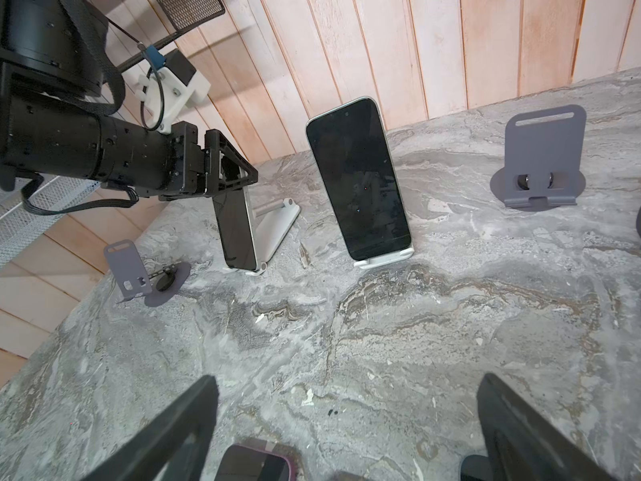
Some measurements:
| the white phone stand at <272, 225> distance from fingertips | 36.6 centimeters. |
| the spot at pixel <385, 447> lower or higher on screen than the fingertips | Lower. |
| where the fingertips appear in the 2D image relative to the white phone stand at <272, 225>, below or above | Below. |
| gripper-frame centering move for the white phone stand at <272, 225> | Left 11.5 centimeters, down 9.4 centimeters. |
